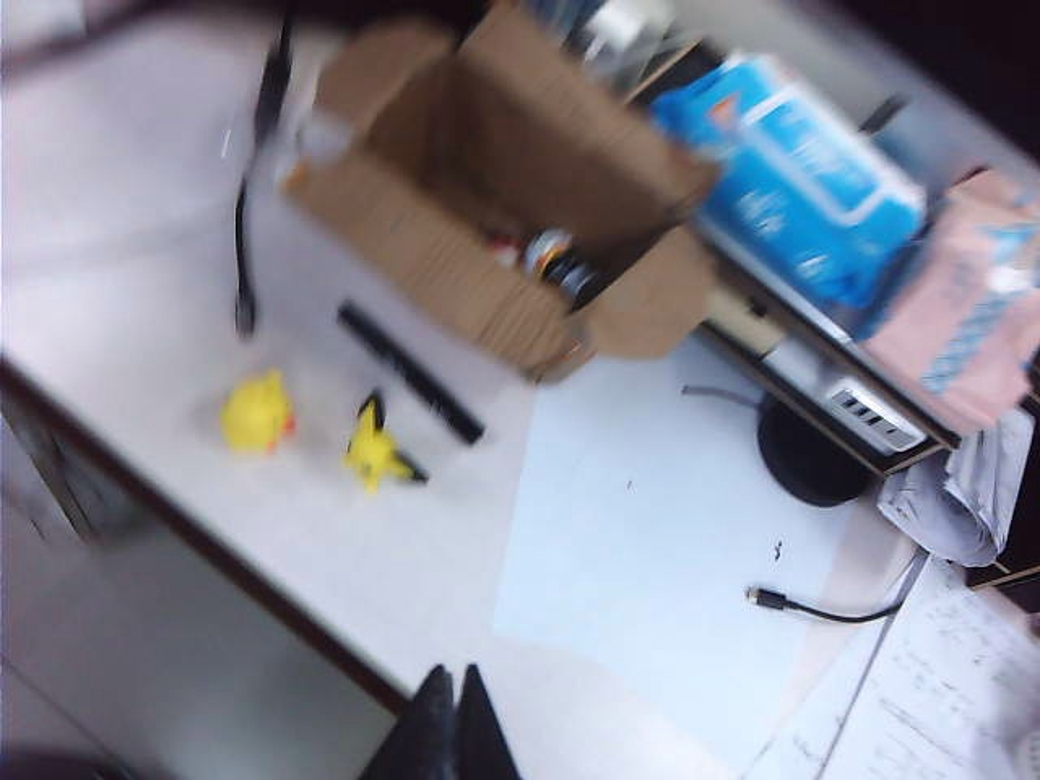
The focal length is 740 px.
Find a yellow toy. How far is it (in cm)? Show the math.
Pixel: (257, 418)
Edges: (221, 428), (290, 404)
Size in the image = √((290 - 221)² + (428 - 404)²) = 73 px
Physical size ≈ 4.6 cm
Distance = focal length × physical size / size in the image = 740 × 4.6 / 73 = 46.6 cm
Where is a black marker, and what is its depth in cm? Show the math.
Pixel: (355, 320)
Edges: (342, 306), (479, 438)
Size in the image = √((479 - 342)² + (438 - 306)²) = 190 px
Physical size ≈ 14.2 cm
Distance = focal length × physical size / size in the image = 740 × 14.2 / 190 = 55.3 cm
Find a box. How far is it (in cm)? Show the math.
Pixel: (485, 137)
Edges: (341, 54), (685, 333)
Size in the image = √((685 - 341)² + (333 - 54)²) = 443 px
Physical size ≈ 29.3 cm
Distance = focal length × physical size / size in the image = 740 × 29.3 / 443 = 48.9 cm
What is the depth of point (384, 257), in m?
0.450
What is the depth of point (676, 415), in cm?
61.4
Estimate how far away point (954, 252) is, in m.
0.519
